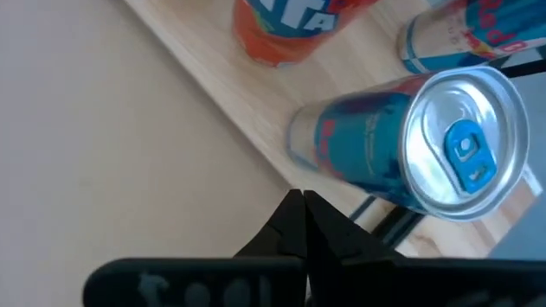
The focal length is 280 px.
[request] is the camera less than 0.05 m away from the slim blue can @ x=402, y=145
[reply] No.
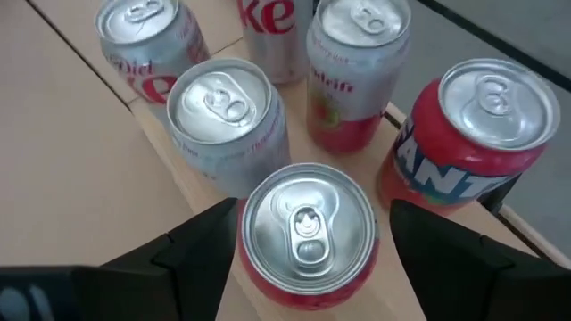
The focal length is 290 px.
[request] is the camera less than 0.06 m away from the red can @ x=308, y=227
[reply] No.
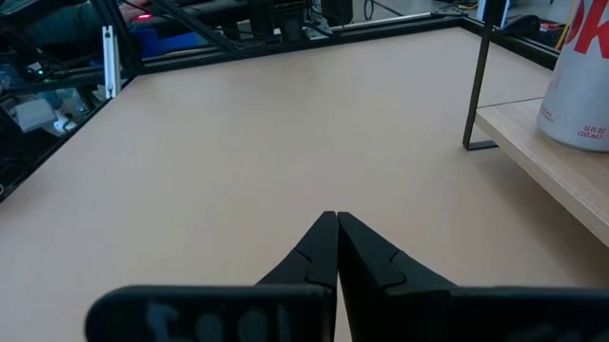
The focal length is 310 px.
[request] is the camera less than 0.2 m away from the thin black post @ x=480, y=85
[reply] No.
